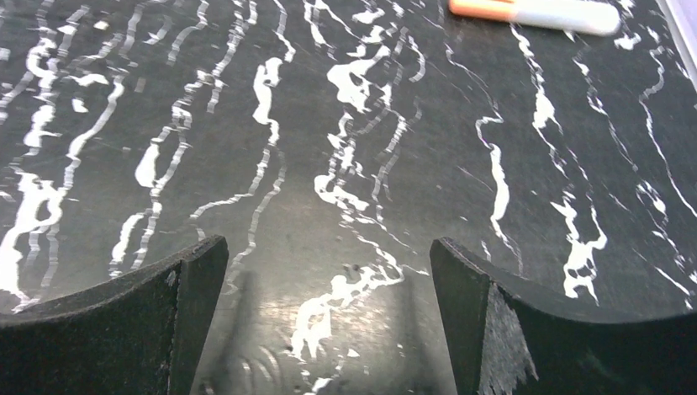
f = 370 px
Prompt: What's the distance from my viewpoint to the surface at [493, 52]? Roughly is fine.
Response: approximately 10 inches

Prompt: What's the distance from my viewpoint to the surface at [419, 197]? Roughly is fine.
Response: approximately 8 inches

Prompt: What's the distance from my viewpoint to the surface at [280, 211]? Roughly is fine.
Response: approximately 8 inches

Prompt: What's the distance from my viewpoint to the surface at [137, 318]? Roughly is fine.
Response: approximately 3 inches

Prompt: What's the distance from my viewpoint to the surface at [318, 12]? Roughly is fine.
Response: approximately 10 inches

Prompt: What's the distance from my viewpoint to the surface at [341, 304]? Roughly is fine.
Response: approximately 7 inches

